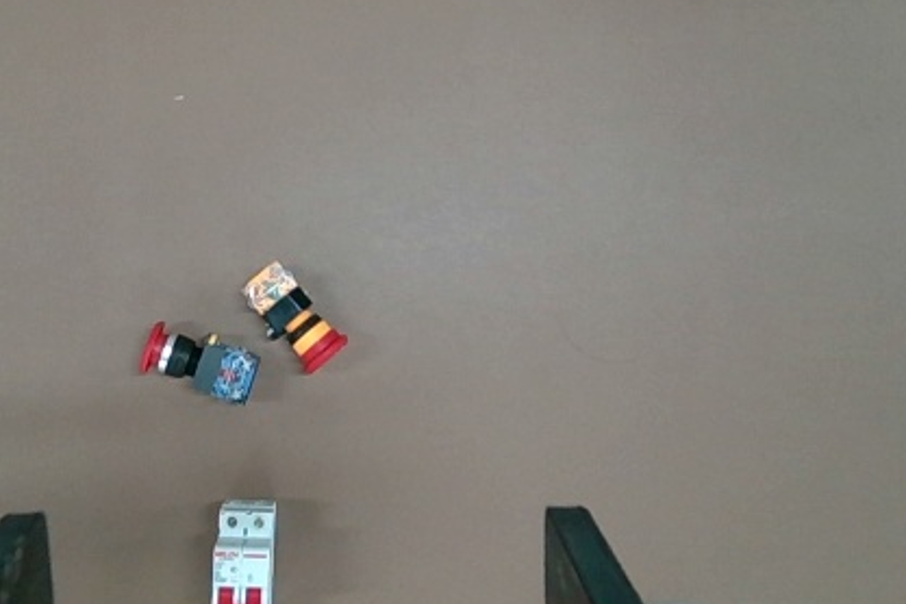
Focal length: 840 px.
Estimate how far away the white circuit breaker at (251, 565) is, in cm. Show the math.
Actual size ≈ 3.7 cm
Opposite edges: (215, 564), (273, 567)
Size in pixels = √((273 - 215)² + (567 - 564)²) = 58 px
Distance from the camera = focal length · actual size / size in pixels = 840 · 3.7 / 58 = 53.6 cm
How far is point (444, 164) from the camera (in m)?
0.619
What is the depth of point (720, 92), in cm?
63.0
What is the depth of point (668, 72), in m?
0.630
